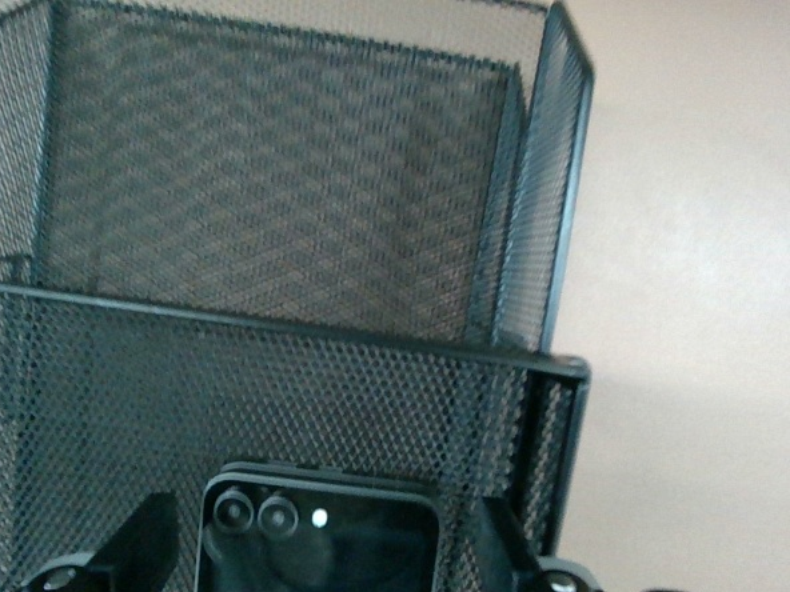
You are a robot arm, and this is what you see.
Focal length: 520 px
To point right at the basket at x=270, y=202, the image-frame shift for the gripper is up.
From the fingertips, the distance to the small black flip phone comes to 20 millimetres.
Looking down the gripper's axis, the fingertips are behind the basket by 126 millimetres.
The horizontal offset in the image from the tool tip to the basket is 39 millimetres left.
